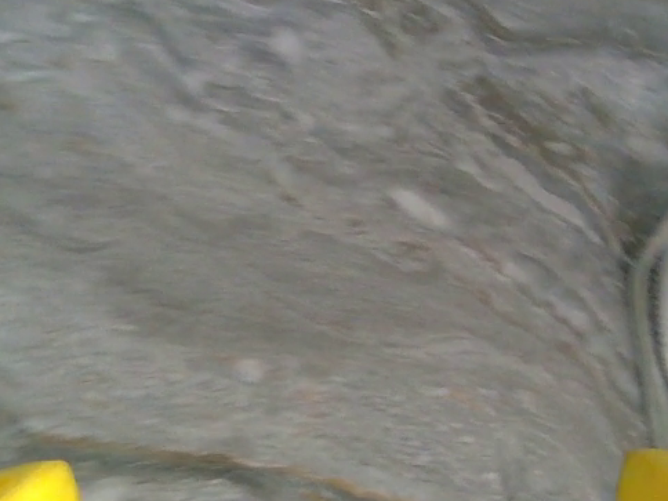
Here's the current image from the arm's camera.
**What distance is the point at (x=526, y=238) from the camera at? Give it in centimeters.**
Approximately 28 centimeters.

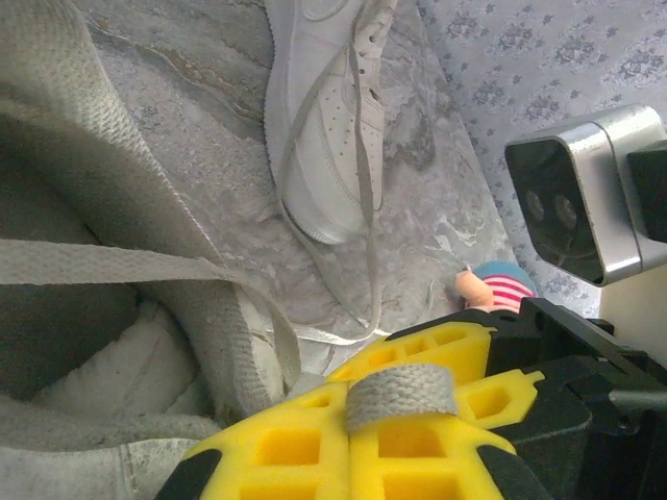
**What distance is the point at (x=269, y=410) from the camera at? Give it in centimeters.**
Approximately 8 centimeters.

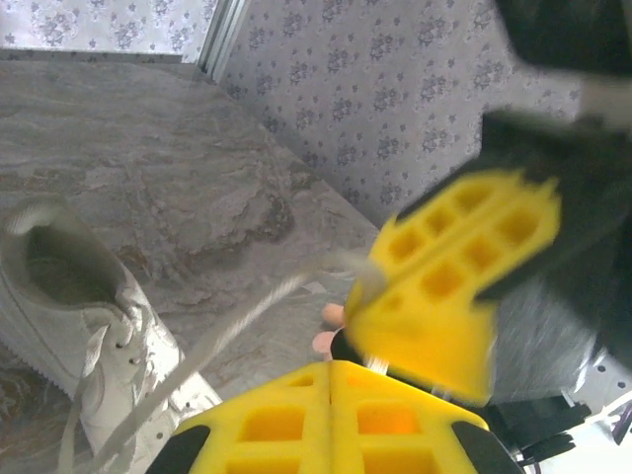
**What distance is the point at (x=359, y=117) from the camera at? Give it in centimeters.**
Approximately 73 centimeters.

